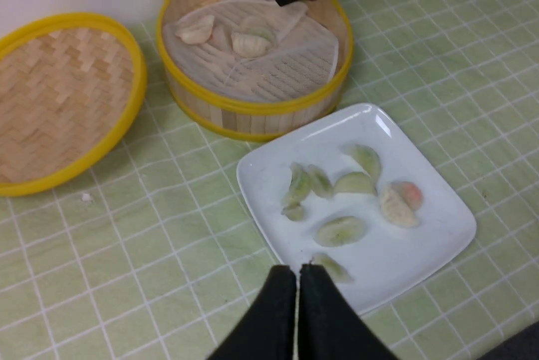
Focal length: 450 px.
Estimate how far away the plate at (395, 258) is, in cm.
55.4
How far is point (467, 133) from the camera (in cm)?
63.7
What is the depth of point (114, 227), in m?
0.52
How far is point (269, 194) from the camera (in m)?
0.55
